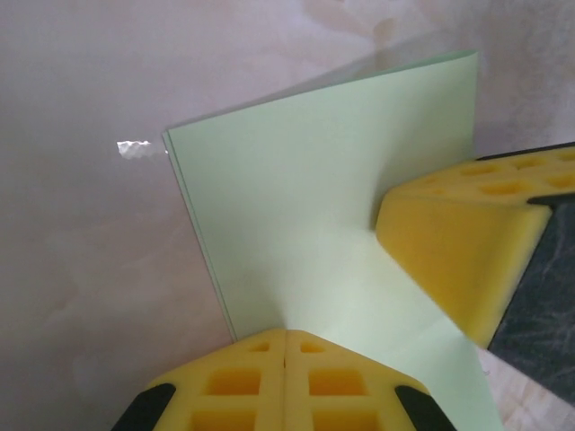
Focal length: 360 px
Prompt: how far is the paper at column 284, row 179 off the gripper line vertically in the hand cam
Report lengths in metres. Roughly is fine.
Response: up: 0.05 m

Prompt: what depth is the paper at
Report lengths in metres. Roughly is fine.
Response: roughly 0.08 m

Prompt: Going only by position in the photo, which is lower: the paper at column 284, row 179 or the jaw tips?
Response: the jaw tips

